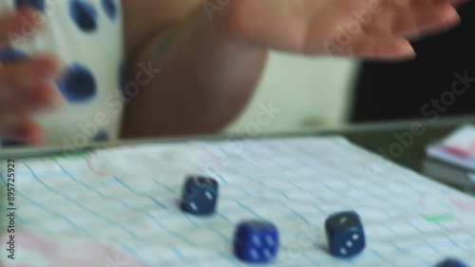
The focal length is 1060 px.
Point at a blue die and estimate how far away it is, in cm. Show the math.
Location: (345, 234)
Edge pixels: (340, 212), (350, 256)
Size in pixels = √((350 − 340)² + (256 − 212)²) = 45 px
Physical size ≈ 1.8 cm
Depth = focal length × physical size ÷ size in pixels = 1060 × 1.8 ÷ 45 = 42.4 cm
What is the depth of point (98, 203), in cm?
44.1
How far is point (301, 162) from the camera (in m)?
0.518
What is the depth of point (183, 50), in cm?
58.4
